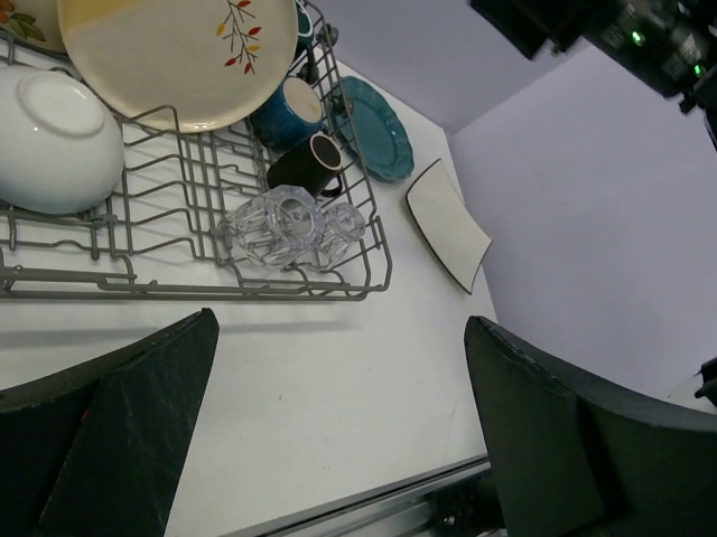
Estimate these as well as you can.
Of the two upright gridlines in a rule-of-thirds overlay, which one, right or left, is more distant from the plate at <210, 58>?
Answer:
Right
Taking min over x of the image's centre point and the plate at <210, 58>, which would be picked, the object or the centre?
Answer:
The object
